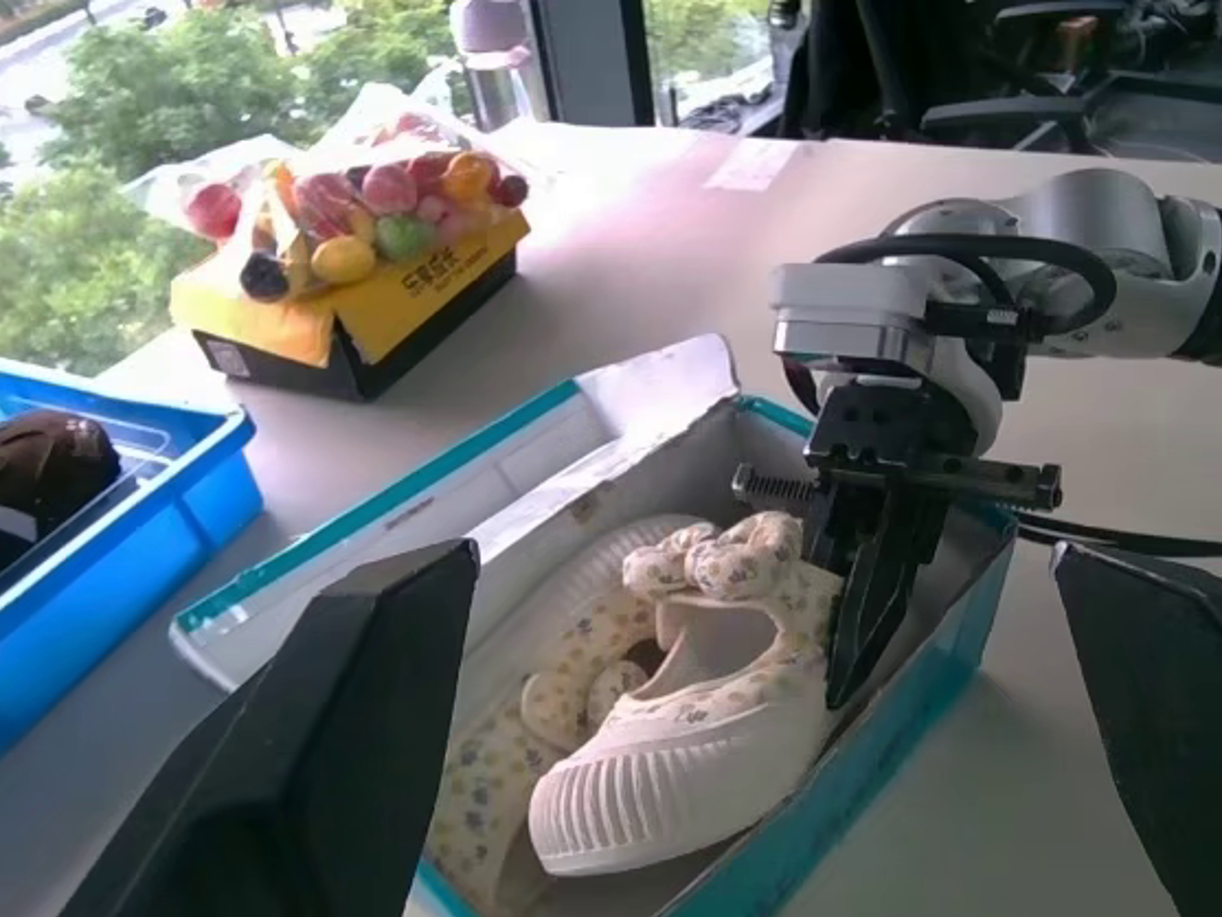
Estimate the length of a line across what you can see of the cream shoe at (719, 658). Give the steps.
Actual size ≈ 10.7 cm
Opposite edges: (637, 868), (777, 513)
Apparent size = √((777 - 637)² + (868 - 513)²) = 382 px
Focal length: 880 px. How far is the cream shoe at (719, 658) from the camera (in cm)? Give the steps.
Distance = focal length · actual size / apparent size = 880 · 10.7 / 382 = 24.6 cm
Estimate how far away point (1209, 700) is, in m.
0.073
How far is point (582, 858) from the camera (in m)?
0.228
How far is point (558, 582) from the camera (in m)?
0.308
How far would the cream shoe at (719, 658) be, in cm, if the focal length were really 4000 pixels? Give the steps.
Distance = focal length · actual size / apparent size = 4000 · 10.7 / 382 = 112.0 cm
